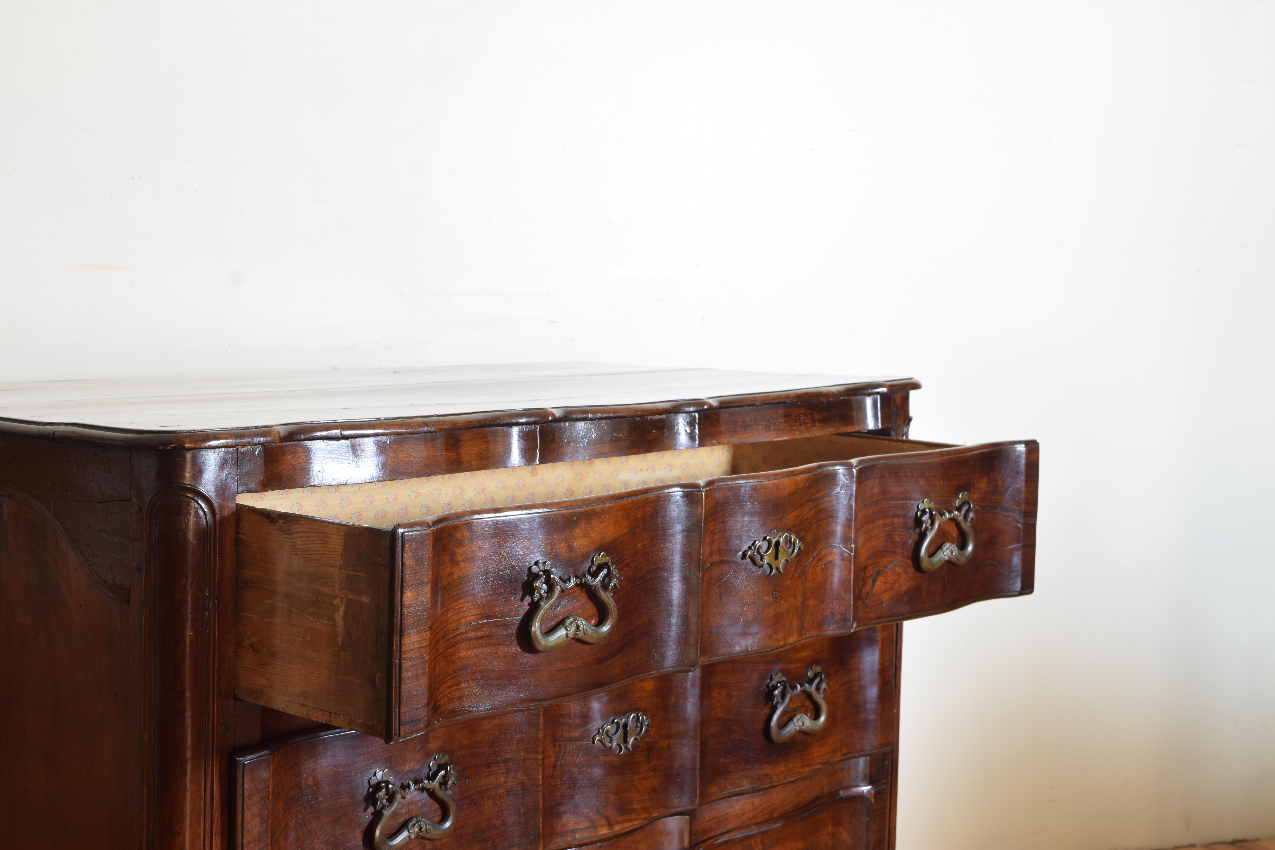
Q1. Quick sanity check: the ornate brass handle located at <573, 623> more than 0.73 m out from the camera?
A1. yes

Q2. Find the distance between the open drawer located at <574, 557> and the camera. In m, please.
A2. 1.7 m

Q3. Can you tell how far point <194, 653> is from the camera (m)?
A3. 1.6 m

Q4. What is the depth value of point <497, 544> (m)?
A4. 1.6 m

Q5. Camera distance of point <216, 451> (m)?
A5. 1.6 m

